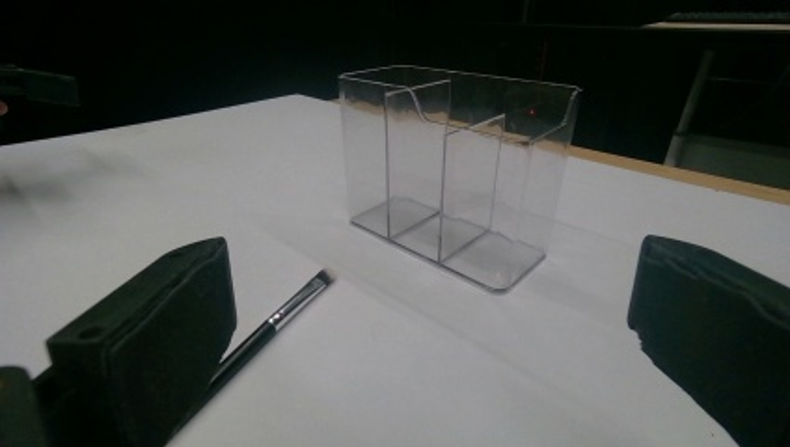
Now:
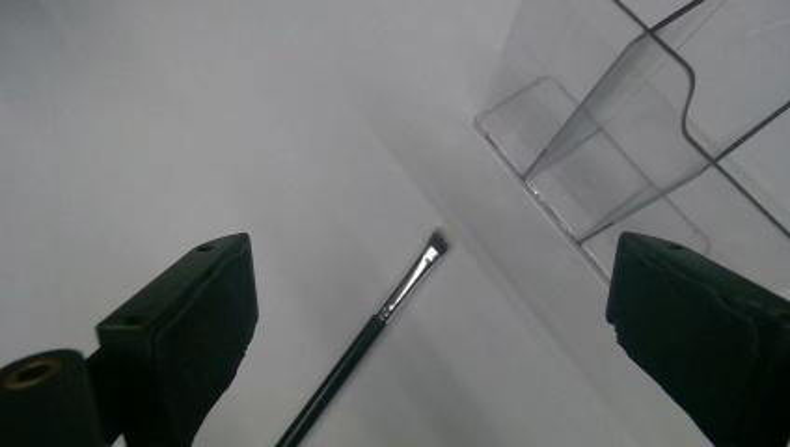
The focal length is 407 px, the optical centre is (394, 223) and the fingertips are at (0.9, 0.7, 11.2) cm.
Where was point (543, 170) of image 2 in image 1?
[404, 234]
